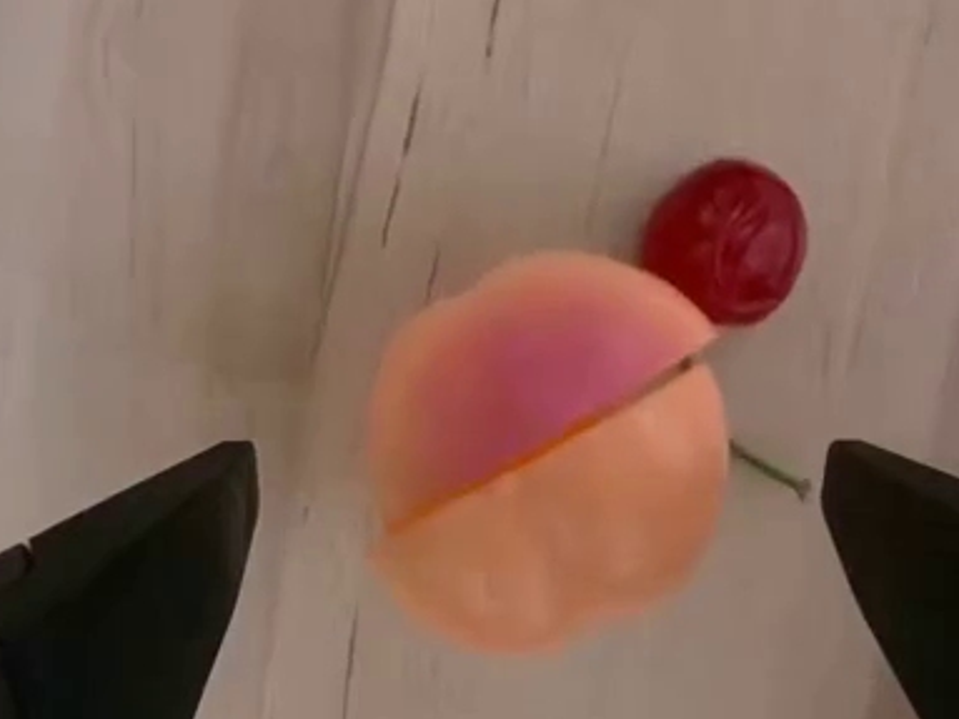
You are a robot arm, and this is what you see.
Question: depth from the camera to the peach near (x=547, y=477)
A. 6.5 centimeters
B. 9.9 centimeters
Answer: B

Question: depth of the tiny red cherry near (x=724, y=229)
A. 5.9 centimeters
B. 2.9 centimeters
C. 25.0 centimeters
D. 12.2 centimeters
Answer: D

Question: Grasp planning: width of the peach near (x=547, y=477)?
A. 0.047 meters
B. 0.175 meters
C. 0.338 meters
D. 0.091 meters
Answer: A

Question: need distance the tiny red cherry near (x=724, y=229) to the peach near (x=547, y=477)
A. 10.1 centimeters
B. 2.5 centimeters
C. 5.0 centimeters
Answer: C

